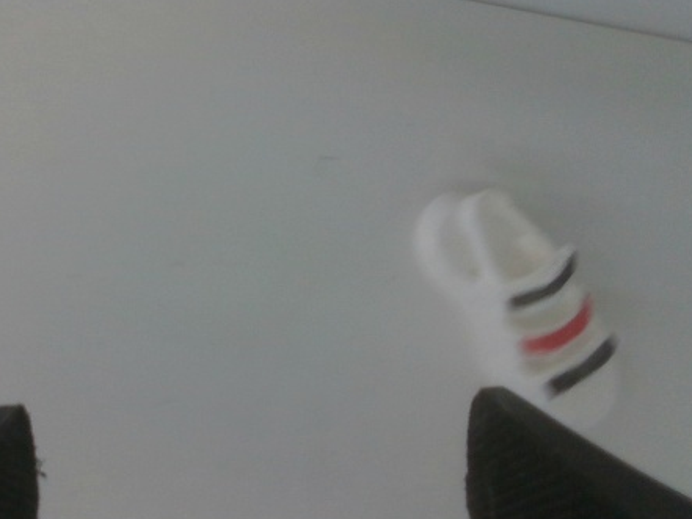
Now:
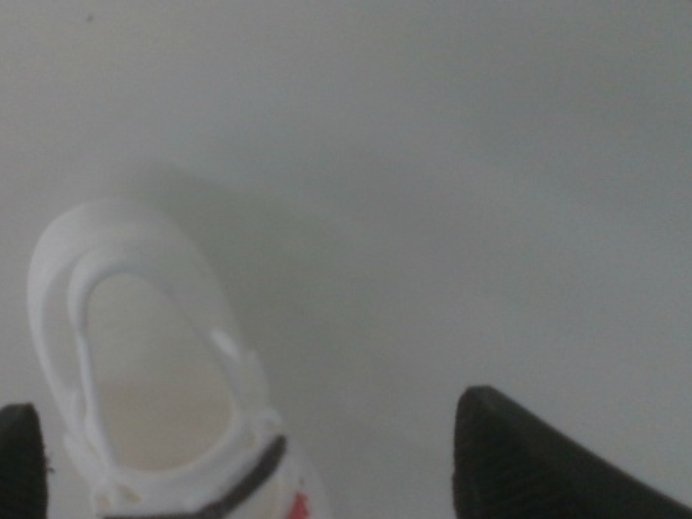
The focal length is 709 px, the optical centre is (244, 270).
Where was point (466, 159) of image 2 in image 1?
[615, 146]
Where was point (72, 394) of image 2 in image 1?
[454, 292]
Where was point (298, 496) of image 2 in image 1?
[589, 320]
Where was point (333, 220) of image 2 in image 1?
[556, 187]
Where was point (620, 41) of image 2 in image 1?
[675, 72]
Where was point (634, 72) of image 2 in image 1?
[689, 85]
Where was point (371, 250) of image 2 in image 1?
[581, 198]
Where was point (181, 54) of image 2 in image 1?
[455, 129]
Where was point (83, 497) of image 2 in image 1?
[473, 346]
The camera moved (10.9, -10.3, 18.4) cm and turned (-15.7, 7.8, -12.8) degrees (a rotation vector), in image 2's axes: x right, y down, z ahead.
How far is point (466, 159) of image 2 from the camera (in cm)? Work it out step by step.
Match in image 1: (615, 146)
Lens distortion: small
Corrected for the turn = (615, 146) rotated by (15.7, -7.8, 12.8) degrees = (561, 26)
Disparity in y = 26 − 159 = -133 px
Pixels from centre = 26 − 270 = -244 px
Depth = (focal length × move down − pixels from centre × move ahead) / disparity = (709 × (-10.3) − (-244) × 18.4) / (-133) = (-7302.7 − (-4489.6)) / (-133) = -2813.1 / (-133) = 21.2 cm
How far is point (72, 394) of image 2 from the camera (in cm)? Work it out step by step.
Match in image 1: (454, 292)
Lens distortion: small
Corrected for the turn = (454, 292) rotated by (15.7, -7.8, 12.8) degrees = (368, 134)
Disparity in x = 368 − 72 = 296 px
Pixels from centre = 368 − 244 = 124 px
Depth = (focal length × move right − pixels from centre × move ahead) / disparity = (709 × 10.9 − 124 × 18.4) / 296 = (7728.1 − 2281.6) / 296 = 5446.5 / 296 = 18.4 cm
